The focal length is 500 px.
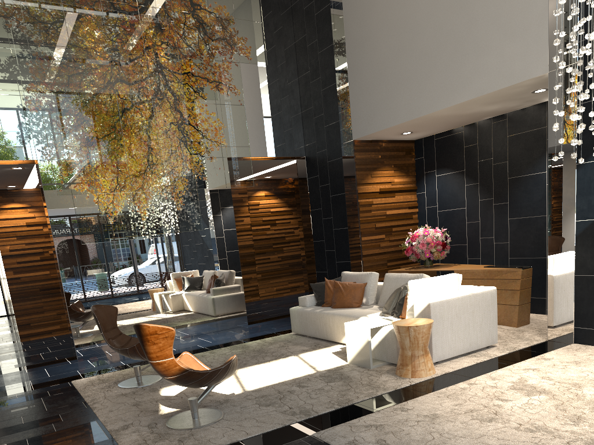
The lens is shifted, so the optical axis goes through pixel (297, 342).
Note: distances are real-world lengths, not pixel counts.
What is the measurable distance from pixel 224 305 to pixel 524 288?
4.63 meters

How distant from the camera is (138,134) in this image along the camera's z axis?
6534 mm

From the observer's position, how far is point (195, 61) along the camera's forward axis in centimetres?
679

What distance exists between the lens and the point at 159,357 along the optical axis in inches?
152

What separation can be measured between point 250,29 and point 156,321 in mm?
4493

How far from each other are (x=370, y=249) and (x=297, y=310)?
1.91 metres

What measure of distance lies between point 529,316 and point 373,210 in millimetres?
3021

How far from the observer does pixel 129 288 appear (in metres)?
7.61

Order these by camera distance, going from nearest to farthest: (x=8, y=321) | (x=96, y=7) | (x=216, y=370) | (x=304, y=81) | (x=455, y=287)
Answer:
(x=216, y=370), (x=455, y=287), (x=96, y=7), (x=304, y=81), (x=8, y=321)

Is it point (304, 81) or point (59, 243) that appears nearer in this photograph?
point (59, 243)

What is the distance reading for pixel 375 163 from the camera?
8016 millimetres

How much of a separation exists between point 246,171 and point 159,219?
5.00 ft

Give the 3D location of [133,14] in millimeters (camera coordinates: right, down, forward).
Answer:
(-2063, -4146, 6321)

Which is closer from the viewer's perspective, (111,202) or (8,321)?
(111,202)

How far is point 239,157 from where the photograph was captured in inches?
287

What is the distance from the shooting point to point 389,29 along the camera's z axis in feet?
22.1

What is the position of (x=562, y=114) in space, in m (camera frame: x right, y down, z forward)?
(1.87, -1.61, 3.53)

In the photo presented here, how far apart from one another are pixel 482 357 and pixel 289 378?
6.66ft

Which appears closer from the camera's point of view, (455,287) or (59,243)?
(455,287)

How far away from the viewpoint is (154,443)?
3841mm

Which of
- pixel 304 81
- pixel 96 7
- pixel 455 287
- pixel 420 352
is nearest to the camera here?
pixel 420 352

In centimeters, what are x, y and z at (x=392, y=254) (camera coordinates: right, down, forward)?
(162, -149, 849)

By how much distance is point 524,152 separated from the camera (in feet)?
22.3
